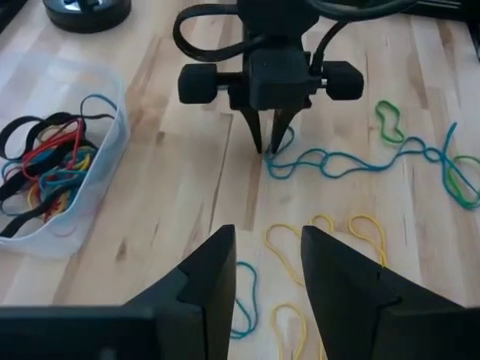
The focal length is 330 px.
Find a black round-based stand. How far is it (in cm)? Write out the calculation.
Location: (85, 16)
Edges: (49, 16), (127, 16)
Apparent size = 127 - 49 = 78 px
True size ~ 11.0 cm
Depth = focal length * true size / apparent size = 330 * 11.0 / 78 = 46.5 cm
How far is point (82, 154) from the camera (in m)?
0.35
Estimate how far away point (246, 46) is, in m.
0.29
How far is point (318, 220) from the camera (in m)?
0.35
